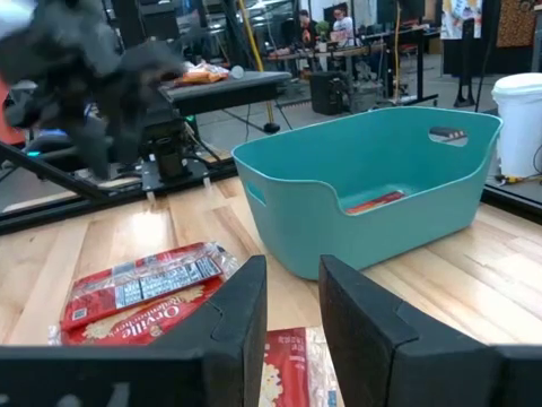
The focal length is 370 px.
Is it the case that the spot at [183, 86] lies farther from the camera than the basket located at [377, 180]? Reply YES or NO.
YES
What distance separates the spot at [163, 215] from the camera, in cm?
60.3 centimeters
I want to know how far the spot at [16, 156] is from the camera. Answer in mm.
601 millimeters
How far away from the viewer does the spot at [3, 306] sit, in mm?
418 millimeters
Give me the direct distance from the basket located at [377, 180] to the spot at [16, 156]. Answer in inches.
23.4 inches
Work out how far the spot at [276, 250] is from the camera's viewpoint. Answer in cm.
40.7 centimeters
